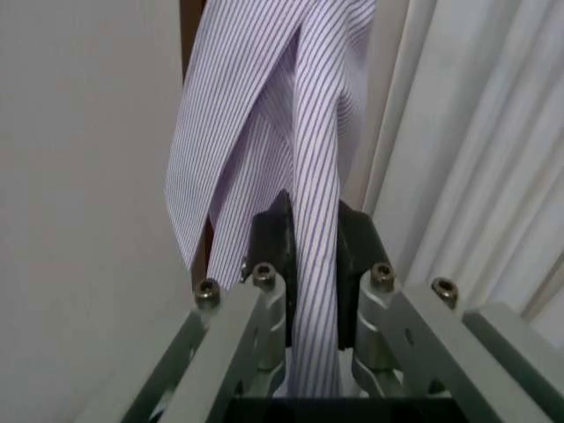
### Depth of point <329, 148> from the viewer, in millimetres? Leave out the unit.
117

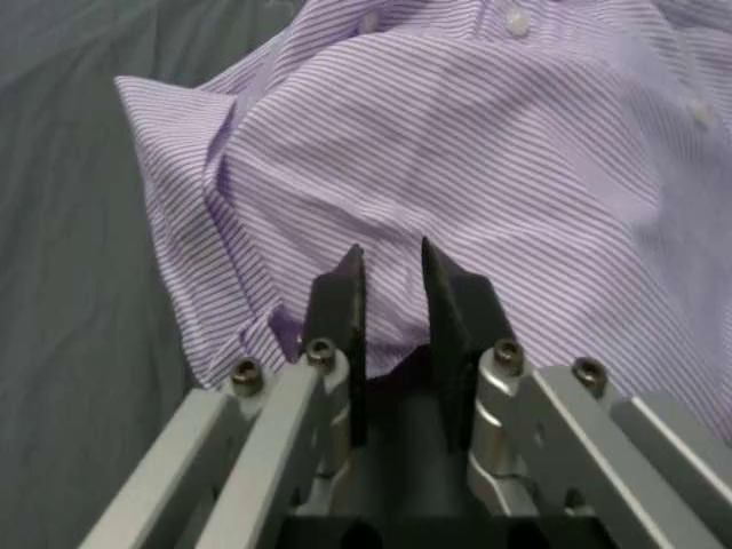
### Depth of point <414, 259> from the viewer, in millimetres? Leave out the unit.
151

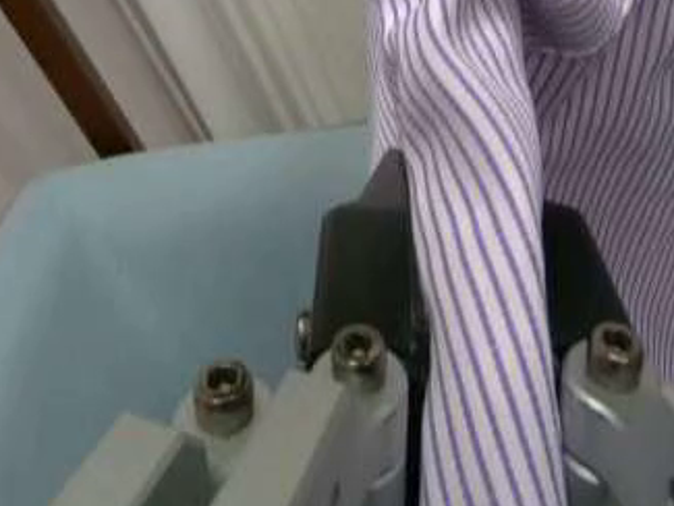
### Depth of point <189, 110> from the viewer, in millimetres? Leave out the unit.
1276

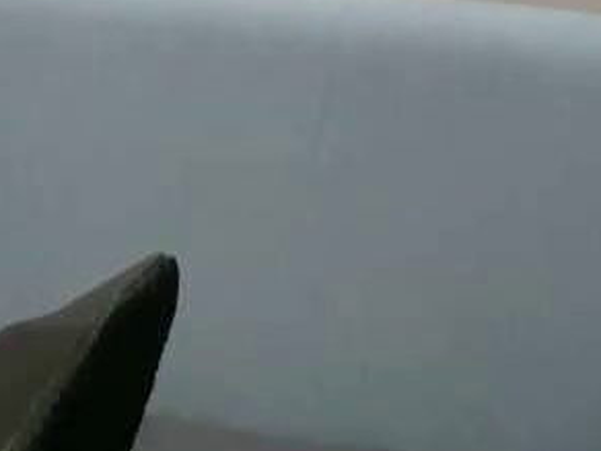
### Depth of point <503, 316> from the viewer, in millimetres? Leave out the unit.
633

